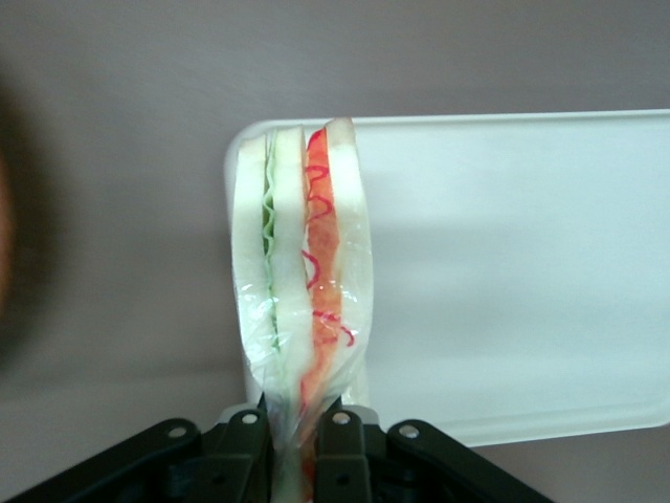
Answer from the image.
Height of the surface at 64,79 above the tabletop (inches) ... 0
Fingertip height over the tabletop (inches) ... 6
